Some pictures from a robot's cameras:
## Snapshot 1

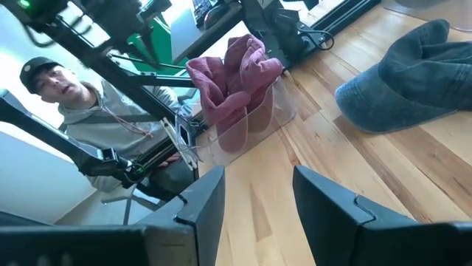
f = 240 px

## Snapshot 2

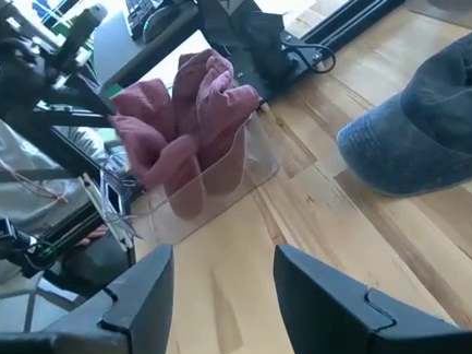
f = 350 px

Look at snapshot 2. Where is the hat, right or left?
right
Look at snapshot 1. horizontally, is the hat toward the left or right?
right
